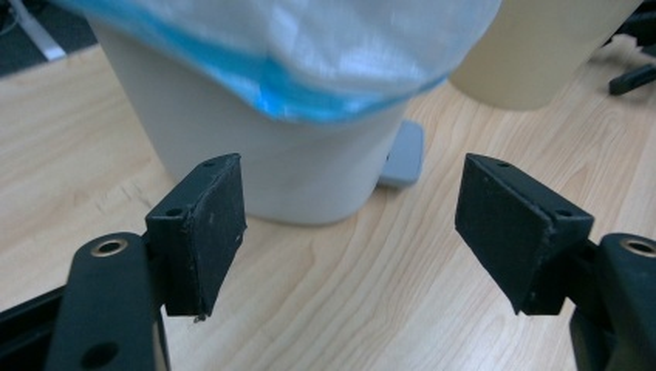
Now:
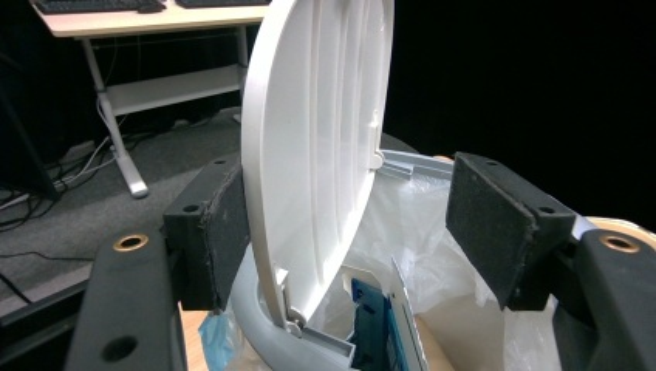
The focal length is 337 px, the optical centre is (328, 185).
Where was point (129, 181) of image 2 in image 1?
[42, 49]
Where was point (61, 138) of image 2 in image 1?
out of view
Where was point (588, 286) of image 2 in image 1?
on the gripper
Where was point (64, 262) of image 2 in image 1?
out of view
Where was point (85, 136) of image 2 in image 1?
out of view
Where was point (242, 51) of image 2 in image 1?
out of view
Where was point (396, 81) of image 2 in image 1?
out of view
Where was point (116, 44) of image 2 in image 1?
out of view
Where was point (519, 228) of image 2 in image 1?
on the gripper
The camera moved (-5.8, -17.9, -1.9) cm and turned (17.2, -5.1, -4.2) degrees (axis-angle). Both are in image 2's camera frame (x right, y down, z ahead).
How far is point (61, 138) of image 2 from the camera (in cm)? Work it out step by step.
In image 1: out of view, so can't triangulate
Depth by eye ~ 173.2 cm
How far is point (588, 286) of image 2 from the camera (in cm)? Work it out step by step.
In image 1: it moves with the camera, so can't triangulate
Depth by eye ~ 6.3 cm
